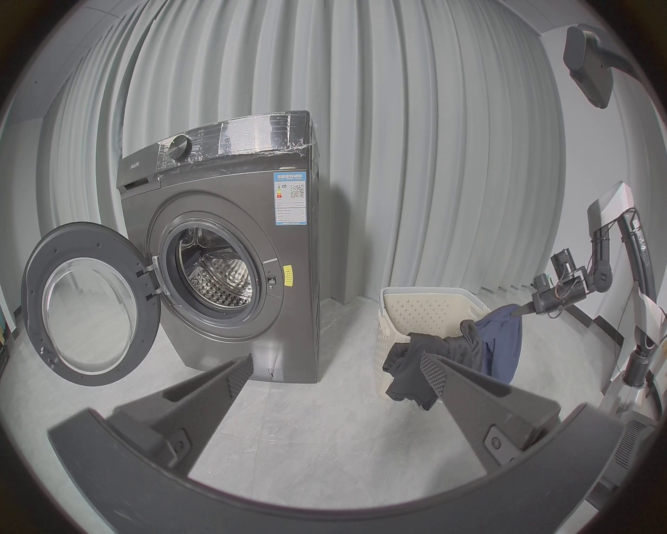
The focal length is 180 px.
Prompt: How much deeper does the spot at pixel column 198, row 247 sit in the image than the spot at pixel column 297, row 339?
a. 28.8 centimetres
b. 17.8 centimetres
c. 46.8 centimetres
Response: b

Prompt: camera to the spot at pixel column 230, row 263 distance pls
a. 36.1 centimetres
b. 73.4 centimetres
c. 8.8 centimetres
d. 17.8 centimetres
Response: b

Prompt: I want to know how far the spot at pixel column 216, row 292 is from the camera.
a. 122.0 centimetres
b. 60.9 centimetres
Response: b

